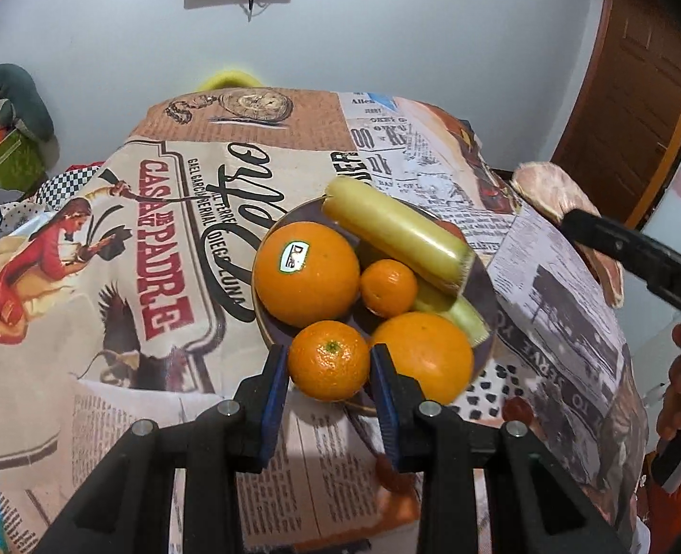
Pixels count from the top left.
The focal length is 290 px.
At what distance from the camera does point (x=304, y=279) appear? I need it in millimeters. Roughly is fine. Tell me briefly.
The camera sees point (x=304, y=279) at a depth of 157 mm.
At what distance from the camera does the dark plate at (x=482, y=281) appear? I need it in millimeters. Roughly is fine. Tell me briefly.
The camera sees the dark plate at (x=482, y=281) at a depth of 231 mm.
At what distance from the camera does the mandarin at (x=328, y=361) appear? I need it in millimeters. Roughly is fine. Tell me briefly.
The camera sees the mandarin at (x=328, y=361) at a depth of 104 mm.
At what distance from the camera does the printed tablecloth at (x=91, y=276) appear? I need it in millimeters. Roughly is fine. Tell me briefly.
The camera sees the printed tablecloth at (x=91, y=276) at a depth of 172 mm.
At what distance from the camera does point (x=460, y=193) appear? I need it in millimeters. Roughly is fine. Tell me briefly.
The camera sees point (x=460, y=193) at a depth of 361 mm.
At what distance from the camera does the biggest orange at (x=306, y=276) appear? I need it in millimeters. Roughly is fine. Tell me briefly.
The camera sees the biggest orange at (x=306, y=276) at a depth of 157 mm.
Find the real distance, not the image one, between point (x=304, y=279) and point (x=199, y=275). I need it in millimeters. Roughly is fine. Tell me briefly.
Measured point to point, point (x=304, y=279) and point (x=199, y=275) are 93 mm apart.
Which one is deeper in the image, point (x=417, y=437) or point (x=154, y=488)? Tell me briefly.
Ranking point (x=154, y=488) and point (x=417, y=437) by depth, the farther comes out as point (x=417, y=437).
